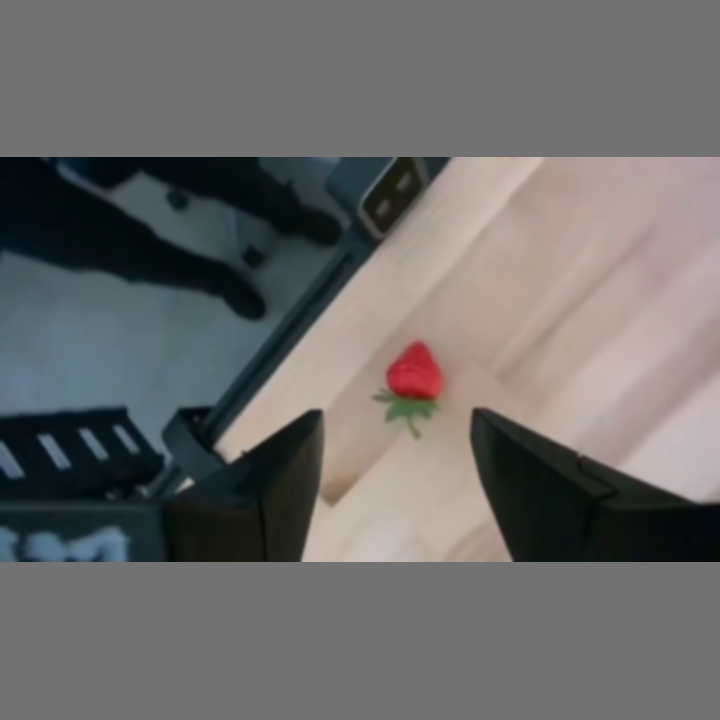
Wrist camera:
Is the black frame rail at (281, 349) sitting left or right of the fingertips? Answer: Left.
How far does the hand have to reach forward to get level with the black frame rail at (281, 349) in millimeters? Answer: 143 millimeters.
